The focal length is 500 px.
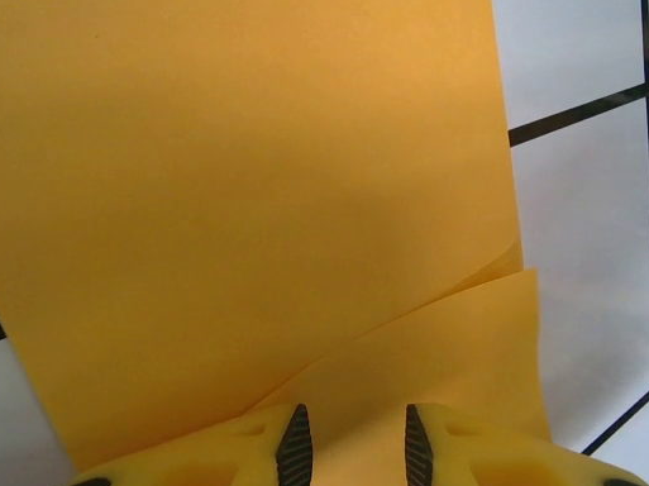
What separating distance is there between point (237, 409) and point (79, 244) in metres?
0.038

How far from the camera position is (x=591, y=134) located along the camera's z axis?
0.129m

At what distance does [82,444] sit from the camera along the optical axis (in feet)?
0.250

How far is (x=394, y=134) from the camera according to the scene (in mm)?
97

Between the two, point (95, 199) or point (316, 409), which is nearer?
point (95, 199)

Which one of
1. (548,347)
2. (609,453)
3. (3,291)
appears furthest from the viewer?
(609,453)

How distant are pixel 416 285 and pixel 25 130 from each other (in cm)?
7.4

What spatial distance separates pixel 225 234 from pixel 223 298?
0.011m

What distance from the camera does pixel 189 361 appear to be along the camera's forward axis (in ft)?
0.271

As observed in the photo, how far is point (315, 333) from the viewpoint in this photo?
0.094 meters

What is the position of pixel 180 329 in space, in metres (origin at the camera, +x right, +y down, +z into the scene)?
(-0.023, 0.014, 0.081)

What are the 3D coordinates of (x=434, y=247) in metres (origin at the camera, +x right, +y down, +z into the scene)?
(0.024, 0.001, 0.106)

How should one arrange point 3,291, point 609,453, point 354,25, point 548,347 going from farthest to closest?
point 609,453 > point 548,347 > point 354,25 > point 3,291

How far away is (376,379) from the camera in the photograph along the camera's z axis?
102 mm

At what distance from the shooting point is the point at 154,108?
75mm

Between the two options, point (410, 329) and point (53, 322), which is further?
point (410, 329)

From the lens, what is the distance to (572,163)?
126mm

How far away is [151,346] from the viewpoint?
0.260 ft

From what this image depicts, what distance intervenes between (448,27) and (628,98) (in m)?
0.069

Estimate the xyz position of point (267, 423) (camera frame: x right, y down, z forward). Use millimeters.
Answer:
(-9, 29, 81)

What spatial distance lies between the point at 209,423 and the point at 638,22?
0.148 metres

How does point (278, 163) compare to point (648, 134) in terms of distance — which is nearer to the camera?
point (278, 163)

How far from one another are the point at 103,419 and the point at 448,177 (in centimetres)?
7.8
